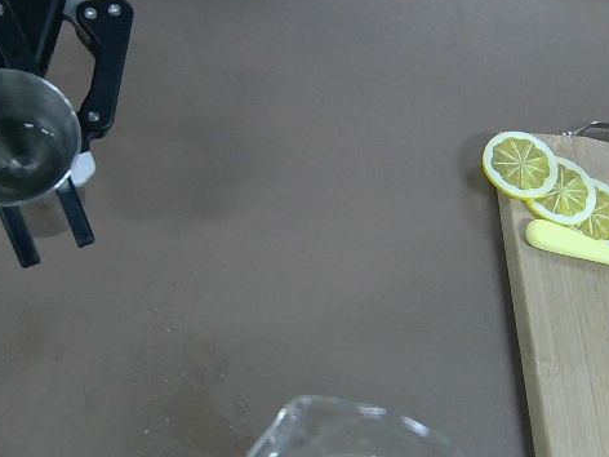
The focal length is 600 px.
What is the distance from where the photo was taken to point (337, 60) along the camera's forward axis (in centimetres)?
49.2

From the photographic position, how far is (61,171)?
0.203m

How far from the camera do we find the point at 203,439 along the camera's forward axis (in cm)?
38.4

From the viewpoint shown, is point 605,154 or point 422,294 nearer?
point 422,294

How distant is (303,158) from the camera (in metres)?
0.459

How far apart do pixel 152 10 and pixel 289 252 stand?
227 mm

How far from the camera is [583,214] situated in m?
0.456

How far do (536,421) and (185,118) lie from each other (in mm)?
333

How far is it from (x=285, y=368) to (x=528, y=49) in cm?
35.5

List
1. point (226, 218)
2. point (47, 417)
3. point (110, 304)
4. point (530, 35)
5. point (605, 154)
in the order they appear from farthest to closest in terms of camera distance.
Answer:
point (530, 35), point (605, 154), point (226, 218), point (110, 304), point (47, 417)

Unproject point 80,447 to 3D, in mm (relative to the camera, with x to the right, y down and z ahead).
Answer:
(-138, 135, 369)

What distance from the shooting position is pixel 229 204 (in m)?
0.436

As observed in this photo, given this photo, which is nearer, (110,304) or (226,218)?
(110,304)

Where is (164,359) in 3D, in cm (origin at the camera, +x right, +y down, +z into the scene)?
(-9.2, 8.6, 39.5)

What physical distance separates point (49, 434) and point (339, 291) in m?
0.209

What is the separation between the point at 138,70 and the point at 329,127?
0.155m

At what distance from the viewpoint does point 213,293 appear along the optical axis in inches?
16.29

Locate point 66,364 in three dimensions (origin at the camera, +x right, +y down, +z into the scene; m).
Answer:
(-0.152, 0.087, 0.382)

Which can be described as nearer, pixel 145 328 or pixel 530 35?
pixel 145 328

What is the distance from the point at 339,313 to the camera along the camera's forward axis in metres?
0.426

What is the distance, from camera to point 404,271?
445 millimetres

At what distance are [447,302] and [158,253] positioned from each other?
0.697 feet

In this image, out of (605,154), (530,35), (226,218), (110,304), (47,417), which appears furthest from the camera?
(530,35)
